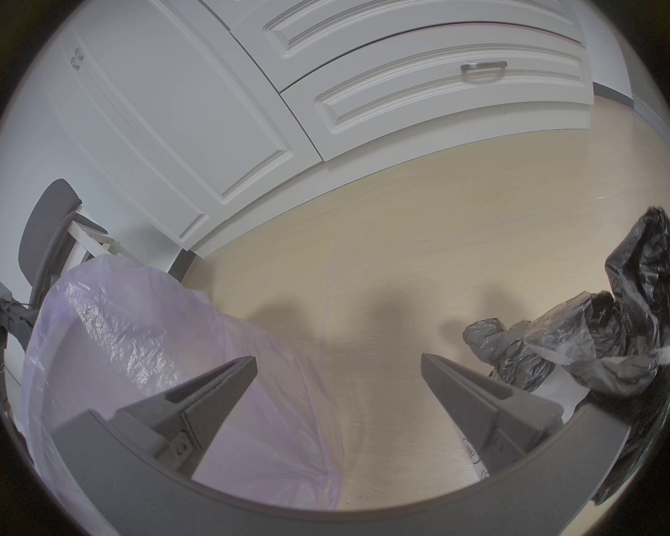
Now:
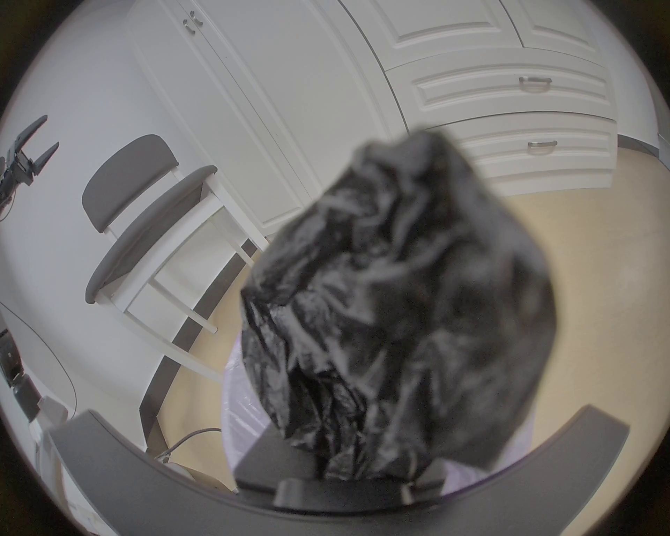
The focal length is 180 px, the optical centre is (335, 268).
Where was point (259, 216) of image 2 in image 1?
[175, 231]
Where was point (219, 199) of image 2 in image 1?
[82, 245]
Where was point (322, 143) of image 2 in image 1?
[192, 135]
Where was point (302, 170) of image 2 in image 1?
[185, 172]
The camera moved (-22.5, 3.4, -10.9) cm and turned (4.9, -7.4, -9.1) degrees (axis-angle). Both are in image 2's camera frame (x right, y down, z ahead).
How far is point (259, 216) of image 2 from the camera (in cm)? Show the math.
Match in image 1: (175, 231)
Lens distortion: too large to triangulate
Depth ≈ 82.5 cm
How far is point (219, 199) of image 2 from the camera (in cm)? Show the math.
Match in image 1: (82, 245)
Lens distortion: too large to triangulate
Depth ≈ 33.2 cm
